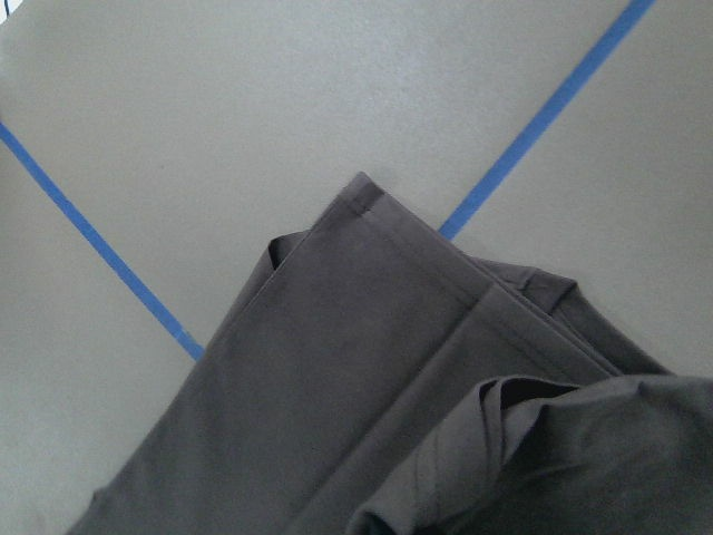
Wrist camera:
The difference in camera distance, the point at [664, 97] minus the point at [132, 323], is -8.7 cm.
